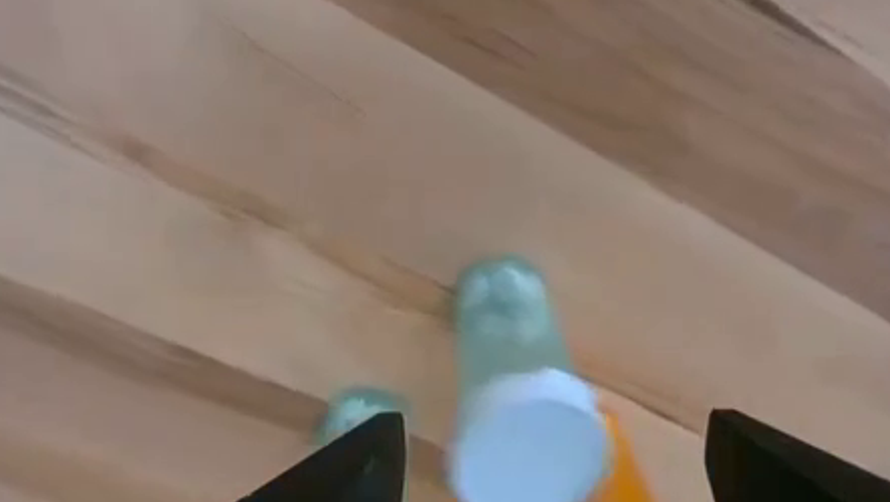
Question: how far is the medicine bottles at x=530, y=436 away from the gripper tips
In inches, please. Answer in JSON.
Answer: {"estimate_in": 0.5}

